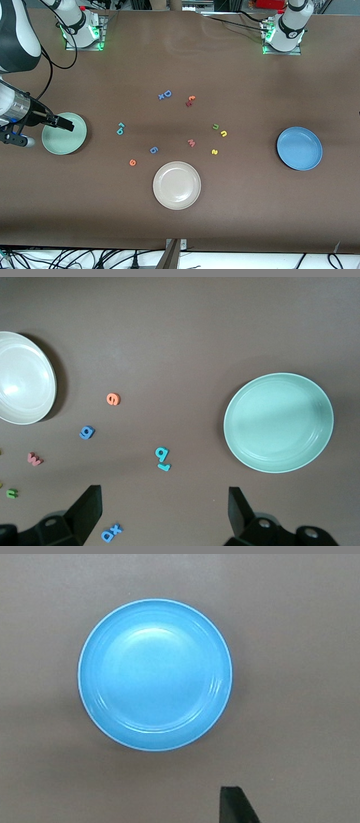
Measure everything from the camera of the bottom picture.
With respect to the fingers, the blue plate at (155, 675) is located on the right.
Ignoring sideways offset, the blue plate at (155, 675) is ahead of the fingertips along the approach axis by 38.6 centimeters.
